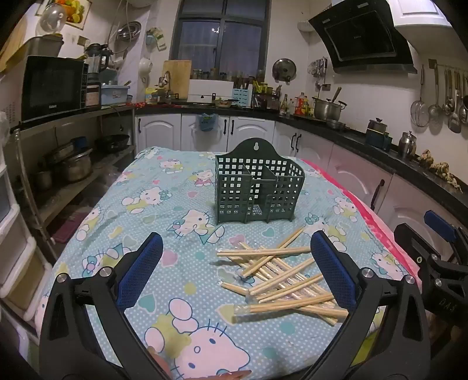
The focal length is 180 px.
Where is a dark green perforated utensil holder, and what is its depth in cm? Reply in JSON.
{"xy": [257, 184], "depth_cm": 33.6}
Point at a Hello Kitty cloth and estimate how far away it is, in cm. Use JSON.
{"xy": [182, 313], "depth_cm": 17.6}
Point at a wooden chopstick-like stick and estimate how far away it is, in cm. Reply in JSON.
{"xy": [296, 250], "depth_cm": 29.0}
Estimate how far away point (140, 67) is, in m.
1.326
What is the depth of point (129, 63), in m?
1.259
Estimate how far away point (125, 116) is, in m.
1.257
